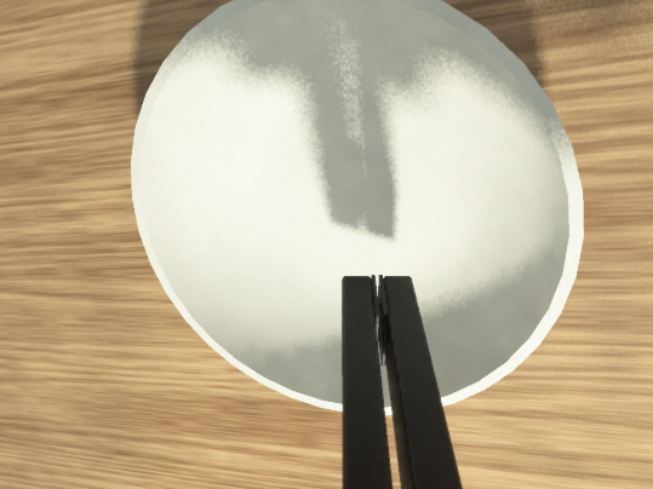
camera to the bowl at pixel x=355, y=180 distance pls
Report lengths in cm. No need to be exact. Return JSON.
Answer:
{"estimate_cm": 15}
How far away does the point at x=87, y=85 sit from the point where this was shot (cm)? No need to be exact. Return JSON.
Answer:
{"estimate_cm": 17}
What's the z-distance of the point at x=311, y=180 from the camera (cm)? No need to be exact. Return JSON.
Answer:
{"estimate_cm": 16}
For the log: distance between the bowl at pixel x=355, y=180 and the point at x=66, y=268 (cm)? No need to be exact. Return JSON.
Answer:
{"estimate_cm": 13}
